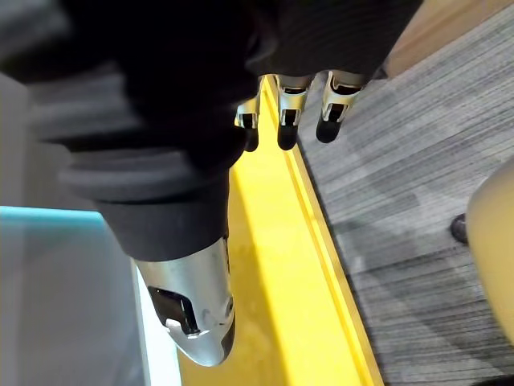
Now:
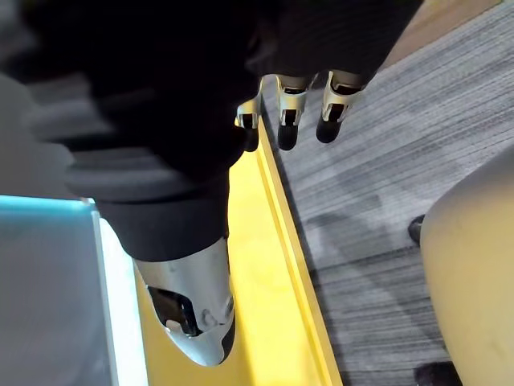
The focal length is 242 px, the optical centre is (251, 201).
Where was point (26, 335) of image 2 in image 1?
[66, 339]
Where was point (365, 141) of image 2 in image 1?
[398, 139]
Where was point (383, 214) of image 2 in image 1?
[421, 213]
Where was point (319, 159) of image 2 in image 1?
[348, 160]
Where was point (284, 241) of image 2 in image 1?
[318, 243]
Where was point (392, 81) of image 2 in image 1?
[423, 76]
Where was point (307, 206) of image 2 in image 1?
[337, 208]
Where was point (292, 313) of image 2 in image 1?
[330, 317]
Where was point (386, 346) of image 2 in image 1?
[432, 355]
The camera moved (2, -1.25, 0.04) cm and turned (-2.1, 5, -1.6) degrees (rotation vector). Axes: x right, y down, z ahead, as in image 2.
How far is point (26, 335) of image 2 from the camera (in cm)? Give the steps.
Same point in image 1: (66, 339)
Lens distortion: small
With the camera's turn undone = (66, 339) rotated by (2.1, -5, 1.6) degrees = (30, 332)
Parallax in x = 30 - 26 = 4 px, too small to triangulate
Estimated depth: about 68.2 cm
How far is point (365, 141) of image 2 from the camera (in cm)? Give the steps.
Same point in image 1: (398, 139)
Lens distortion: small
With the camera's turn undone = (398, 139) rotated by (2.1, -5, 1.6) degrees = (373, 136)
Parallax in x = 373 - 365 = 8 px, too small to triangulate
Estimated depth: about 60.7 cm
